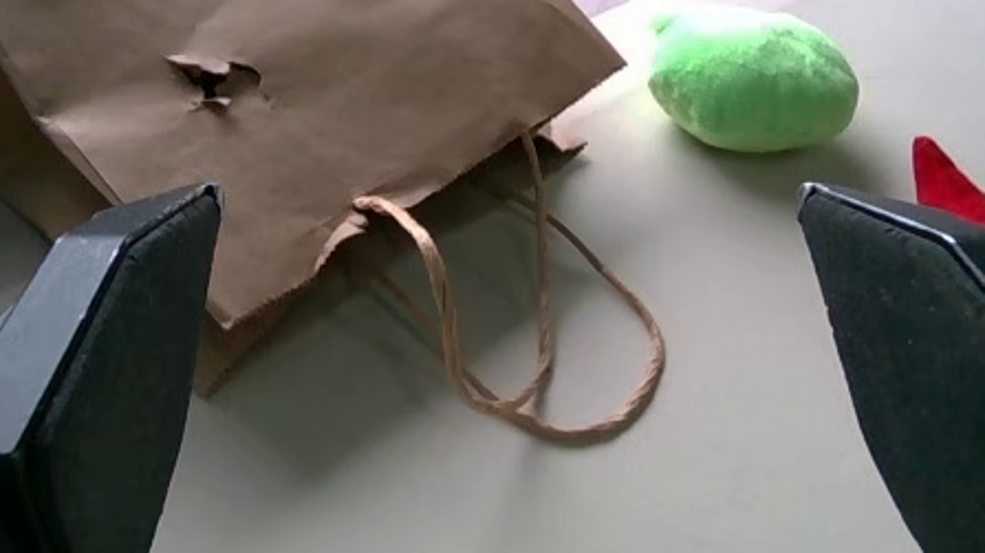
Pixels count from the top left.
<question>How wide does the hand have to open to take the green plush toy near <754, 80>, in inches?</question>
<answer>About 3.3 inches.</answer>
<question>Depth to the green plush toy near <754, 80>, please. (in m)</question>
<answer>Close to 0.347 meters.</answer>
